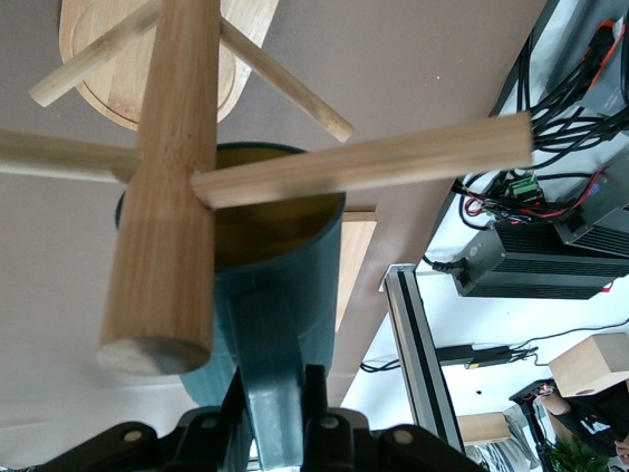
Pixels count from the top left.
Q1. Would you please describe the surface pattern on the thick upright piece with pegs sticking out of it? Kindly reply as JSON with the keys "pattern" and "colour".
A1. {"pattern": "wood grain", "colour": "light brown"}

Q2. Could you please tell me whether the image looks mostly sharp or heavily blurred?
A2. Mostly sharp

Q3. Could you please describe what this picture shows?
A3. A gripper's dark fingers are at the handle of a teal mug, next to a wooden stand with pegs on a table, with a round-grooved wooden board, cables and electronic equipment in the background.

Q4. what is distance of the spot at <138, 61> to the camera
Answer in cm. Just the number.
A4. 33.0

Q5. Camera-to-post near <168, 181> range in cm? Just the number.
A5. 10.9

